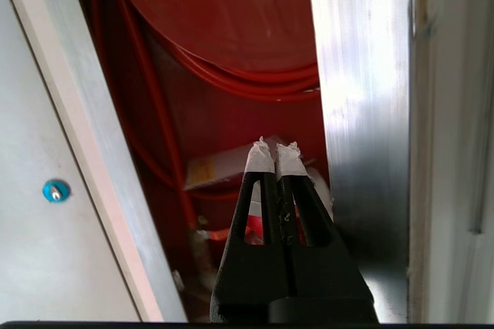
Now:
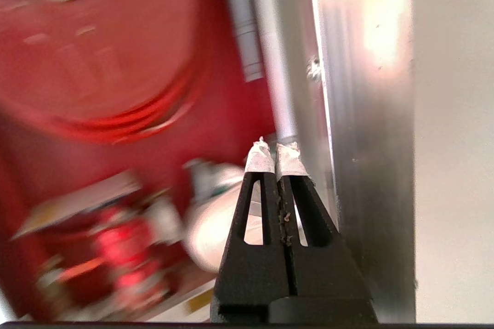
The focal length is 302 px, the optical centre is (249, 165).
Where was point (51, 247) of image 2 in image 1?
[201, 205]
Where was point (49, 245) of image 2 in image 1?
[200, 203]
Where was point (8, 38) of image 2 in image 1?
out of view
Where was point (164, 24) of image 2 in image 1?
out of view
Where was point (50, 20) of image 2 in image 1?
out of view
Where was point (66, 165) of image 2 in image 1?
[221, 123]
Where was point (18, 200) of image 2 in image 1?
[179, 154]
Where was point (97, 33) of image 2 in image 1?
out of view
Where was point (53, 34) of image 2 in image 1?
out of view
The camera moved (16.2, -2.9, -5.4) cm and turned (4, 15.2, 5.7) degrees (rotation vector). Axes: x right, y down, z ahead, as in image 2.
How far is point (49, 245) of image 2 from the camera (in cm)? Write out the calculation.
Same point in image 1: (200, 203)
Lens distortion: small
Without the rotation = (200, 203) rotated by (-4, -15.2, -5.7) degrees = (117, 238)
Shift in x = 117 - 49 = 68 px
Pixels from centre = 117 - 249 = -132 px
Depth = (focal length * move right - pixels from centre * move ahead) / shift = (302 * 16.2 - (-132) * (-5.4)) / 68 = (4892.4 - 712.8) / 68 = 4179.6 / 68 = 61.5 cm
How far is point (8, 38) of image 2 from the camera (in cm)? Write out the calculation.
Same point in image 1: out of view, so can't triangulate
Estimated depth ≈ 42.4 cm
